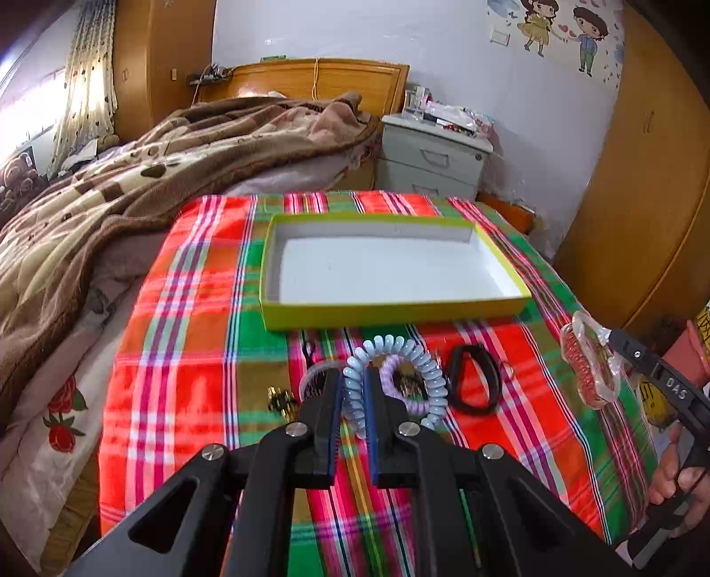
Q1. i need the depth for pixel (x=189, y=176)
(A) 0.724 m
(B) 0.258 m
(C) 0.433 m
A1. C

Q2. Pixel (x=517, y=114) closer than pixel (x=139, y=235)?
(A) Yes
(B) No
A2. B

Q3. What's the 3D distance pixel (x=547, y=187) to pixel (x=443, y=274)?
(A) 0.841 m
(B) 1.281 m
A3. B

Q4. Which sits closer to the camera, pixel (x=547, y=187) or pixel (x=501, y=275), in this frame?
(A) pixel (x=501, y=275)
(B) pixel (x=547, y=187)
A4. A

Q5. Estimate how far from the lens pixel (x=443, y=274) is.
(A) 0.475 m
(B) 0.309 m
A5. B

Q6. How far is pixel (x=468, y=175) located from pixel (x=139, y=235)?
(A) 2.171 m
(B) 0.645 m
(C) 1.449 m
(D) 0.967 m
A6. D

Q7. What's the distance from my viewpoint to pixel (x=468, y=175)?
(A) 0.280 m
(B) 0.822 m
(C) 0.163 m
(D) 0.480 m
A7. B

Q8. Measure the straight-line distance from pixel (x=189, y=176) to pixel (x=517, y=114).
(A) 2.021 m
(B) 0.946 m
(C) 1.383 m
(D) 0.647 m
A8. C

